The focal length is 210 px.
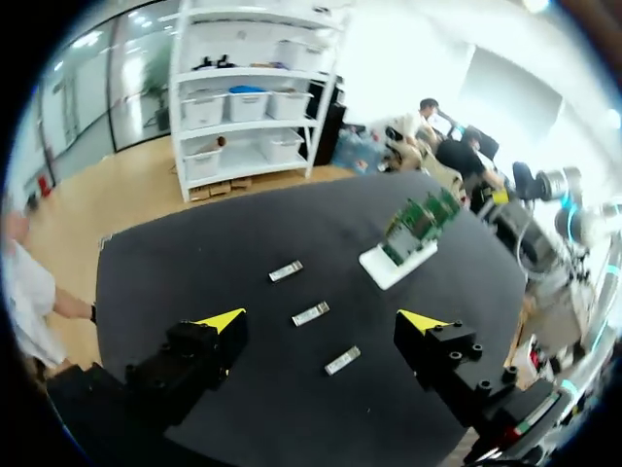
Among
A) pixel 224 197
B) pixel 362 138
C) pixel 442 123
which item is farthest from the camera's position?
pixel 442 123

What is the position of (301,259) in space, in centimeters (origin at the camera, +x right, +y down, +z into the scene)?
(-3.4, 3.8, 36.2)

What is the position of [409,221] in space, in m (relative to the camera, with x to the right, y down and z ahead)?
(0.143, -0.027, 0.307)

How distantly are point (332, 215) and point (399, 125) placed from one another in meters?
2.03

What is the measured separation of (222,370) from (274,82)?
200.0 centimetres

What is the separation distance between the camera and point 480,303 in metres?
0.37

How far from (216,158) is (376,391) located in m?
1.57

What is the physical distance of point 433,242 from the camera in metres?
0.48

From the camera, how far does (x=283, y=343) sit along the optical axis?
0.842 feet

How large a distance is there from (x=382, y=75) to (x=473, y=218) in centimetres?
239.5

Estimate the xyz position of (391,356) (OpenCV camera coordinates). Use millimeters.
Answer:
(111, 186, 269)

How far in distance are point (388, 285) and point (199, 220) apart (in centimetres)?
39.3

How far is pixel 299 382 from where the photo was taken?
8.76 inches

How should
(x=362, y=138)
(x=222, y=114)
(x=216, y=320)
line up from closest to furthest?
1. (x=216, y=320)
2. (x=222, y=114)
3. (x=362, y=138)

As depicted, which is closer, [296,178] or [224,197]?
[224,197]

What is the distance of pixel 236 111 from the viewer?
1111 mm

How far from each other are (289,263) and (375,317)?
0.17 metres

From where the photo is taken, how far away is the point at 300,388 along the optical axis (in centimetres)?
21.7

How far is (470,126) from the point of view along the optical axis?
1.35 m

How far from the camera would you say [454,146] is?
1514 mm

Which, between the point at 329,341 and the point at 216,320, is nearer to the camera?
the point at 216,320

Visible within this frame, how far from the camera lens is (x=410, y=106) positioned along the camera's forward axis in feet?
8.28

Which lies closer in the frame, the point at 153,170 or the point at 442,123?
the point at 153,170
